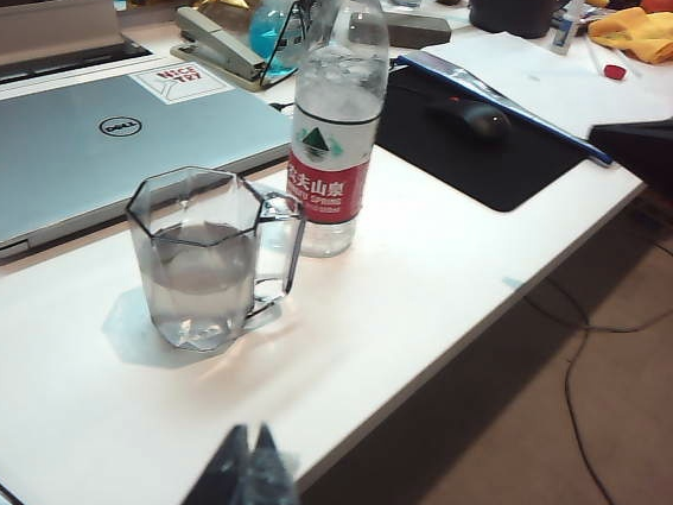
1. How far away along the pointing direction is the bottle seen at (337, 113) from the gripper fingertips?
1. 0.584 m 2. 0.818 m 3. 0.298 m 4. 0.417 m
3. 0.298 m
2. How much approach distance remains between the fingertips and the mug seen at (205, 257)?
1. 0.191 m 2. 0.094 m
1. 0.191 m
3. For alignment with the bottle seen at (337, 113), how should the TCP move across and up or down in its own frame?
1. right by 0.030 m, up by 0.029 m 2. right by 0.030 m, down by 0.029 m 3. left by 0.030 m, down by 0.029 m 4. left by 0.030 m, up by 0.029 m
2. right by 0.030 m, down by 0.029 m
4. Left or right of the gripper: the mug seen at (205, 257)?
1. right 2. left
2. left
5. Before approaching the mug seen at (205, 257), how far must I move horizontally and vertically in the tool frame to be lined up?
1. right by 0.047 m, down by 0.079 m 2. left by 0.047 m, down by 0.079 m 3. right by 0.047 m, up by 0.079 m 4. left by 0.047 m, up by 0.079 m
2. left by 0.047 m, down by 0.079 m
